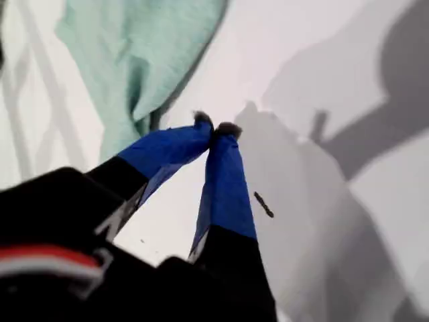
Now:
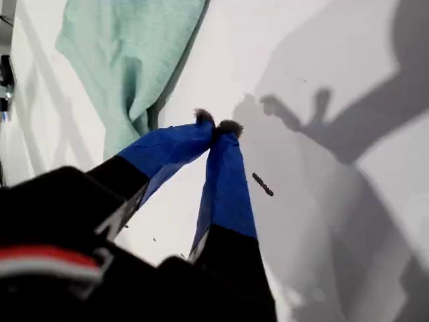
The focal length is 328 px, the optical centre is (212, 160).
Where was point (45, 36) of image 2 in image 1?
[43, 17]
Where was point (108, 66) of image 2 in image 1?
[112, 62]
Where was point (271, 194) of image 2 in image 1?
[272, 216]
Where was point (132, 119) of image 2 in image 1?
[135, 120]
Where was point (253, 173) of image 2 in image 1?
[255, 192]
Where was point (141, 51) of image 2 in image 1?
[150, 53]
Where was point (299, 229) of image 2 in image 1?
[296, 254]
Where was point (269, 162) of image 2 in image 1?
[272, 184]
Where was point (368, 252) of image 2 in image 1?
[363, 286]
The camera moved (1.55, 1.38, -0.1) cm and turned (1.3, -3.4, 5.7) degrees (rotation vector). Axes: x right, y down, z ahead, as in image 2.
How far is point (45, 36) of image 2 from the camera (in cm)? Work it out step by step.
In image 1: (43, 17)
Lens distortion: small
With the camera's turn undone = (43, 17) rotated by (-1.3, 3.4, -5.7) degrees = (56, 46)
Shift in x = 56 − 45 = 11 px
Pixels from centre = 56 − 212 = -156 px
Depth = (focal length × move right − pixels from centre × move ahead) / shift = (328 × 1.55 − (-156) × (-0.1)) / 11 = (508.4 − 15.6) / 11 = 492.8 / 11 = 44.8 cm
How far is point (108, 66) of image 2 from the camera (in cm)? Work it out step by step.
In image 1: (112, 62)
Lens distortion: small
With the camera's turn undone = (112, 62) rotated by (-1.3, 3.4, -5.7) degrees = (125, 81)
Shift in x = 125 − 108 = 17 px
Pixels from centre = 125 − 212 = -87 px
Depth = (focal length × move right − pixels from centre × move ahead) / shift = (328 × 1.55 − (-87) × (-0.1)) / 17 = (508.4 − 8.7) / 17 = 499.7 / 17 = 29.4 cm
